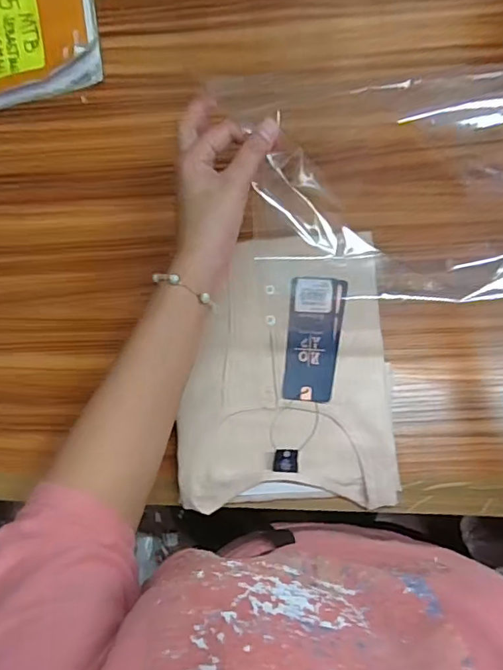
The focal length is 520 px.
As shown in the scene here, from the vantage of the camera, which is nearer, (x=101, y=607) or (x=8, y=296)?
(x=101, y=607)

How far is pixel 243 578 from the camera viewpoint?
0.262m

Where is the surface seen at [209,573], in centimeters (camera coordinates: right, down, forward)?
(-2.2, 12.6, 26.3)

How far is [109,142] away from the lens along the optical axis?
0.618 m

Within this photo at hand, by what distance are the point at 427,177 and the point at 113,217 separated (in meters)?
0.345

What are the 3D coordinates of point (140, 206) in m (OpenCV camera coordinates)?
(-0.127, -0.144, 0.616)

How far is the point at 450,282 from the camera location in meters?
0.592

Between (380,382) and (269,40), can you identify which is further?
(269,40)

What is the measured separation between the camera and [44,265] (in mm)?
597

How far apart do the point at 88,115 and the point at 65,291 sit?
20.3 centimetres

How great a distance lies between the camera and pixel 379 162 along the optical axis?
1.986 ft

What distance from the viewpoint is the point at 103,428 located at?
353mm

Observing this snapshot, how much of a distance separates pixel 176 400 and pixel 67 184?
33.3cm

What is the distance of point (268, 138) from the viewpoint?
1.273 feet

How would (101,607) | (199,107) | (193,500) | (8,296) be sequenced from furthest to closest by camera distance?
1. (8,296)
2. (193,500)
3. (199,107)
4. (101,607)

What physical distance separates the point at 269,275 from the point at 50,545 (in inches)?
12.74

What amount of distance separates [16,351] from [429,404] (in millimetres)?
464

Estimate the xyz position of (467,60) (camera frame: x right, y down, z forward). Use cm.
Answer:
(22.6, -28.4, 60.0)

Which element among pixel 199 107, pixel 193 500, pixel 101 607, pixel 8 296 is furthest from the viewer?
pixel 8 296

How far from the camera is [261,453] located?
0.506 meters

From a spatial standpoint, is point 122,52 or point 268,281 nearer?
point 268,281

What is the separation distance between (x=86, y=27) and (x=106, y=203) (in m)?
0.212

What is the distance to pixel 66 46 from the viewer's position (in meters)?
0.642
